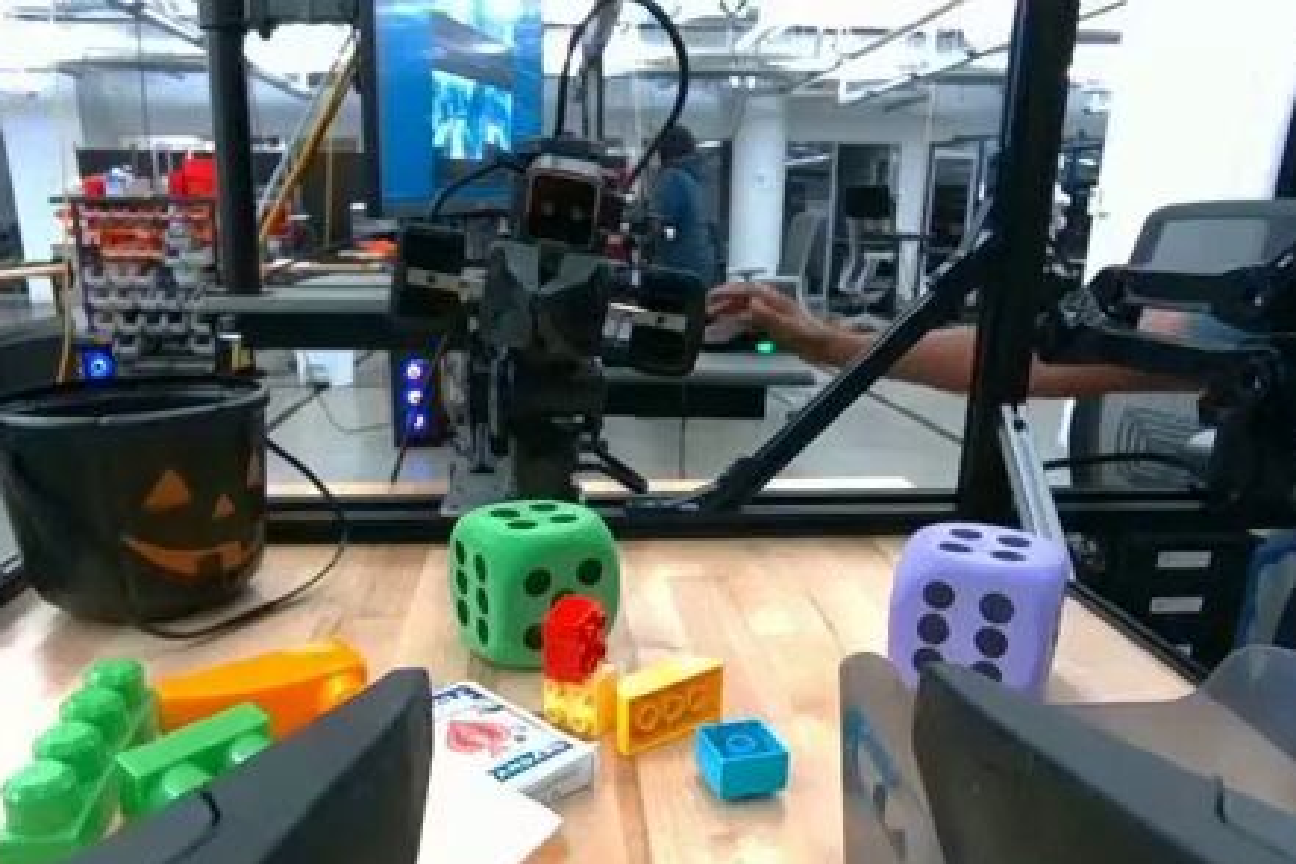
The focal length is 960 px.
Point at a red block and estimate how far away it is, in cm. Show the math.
Position in the image: (577, 618)
Edges: (574, 598), (574, 680)
Apparent size = 680 - 598 = 82 px
Real size ≈ 4.1 cm
Depth = focal length × real size / apparent size = 960 × 4.1 / 82 = 48.0 cm
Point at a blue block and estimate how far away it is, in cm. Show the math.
Position in the image: (742, 753)
Edges: (697, 765), (785, 755)
Apparent size = √((785 - 697)² + (765 - 755)²) = 89 px
Real size ≈ 4.0 cm
Depth = focal length × real size / apparent size = 960 × 4.0 / 89 = 43.1 cm
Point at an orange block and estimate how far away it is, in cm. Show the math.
Position in the image: (298, 680)
Edges: (163, 722), (366, 673)
Apparent size = √((366 - 163)² + (722 - 673)²) = 209 px
Real size ≈ 9.8 cm
Depth = focal length × real size / apparent size = 960 × 9.8 / 209 = 45.0 cm
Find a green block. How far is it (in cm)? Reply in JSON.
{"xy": [166, 768], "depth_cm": 40.0}
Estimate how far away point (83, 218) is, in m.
4.788
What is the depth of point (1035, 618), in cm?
48.3
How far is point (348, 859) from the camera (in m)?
0.080
